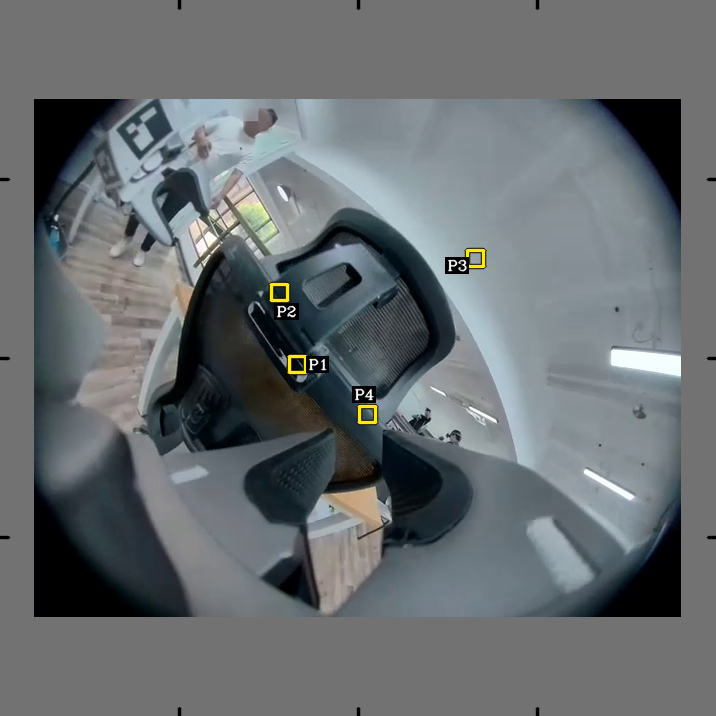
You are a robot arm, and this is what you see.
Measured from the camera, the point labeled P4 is 180 millimetres away.
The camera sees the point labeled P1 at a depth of 134 millimetres.
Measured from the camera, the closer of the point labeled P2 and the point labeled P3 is the point labeled P2.
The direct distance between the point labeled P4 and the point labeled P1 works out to 103 millimetres.
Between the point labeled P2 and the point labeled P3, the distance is 2117 millimetres.
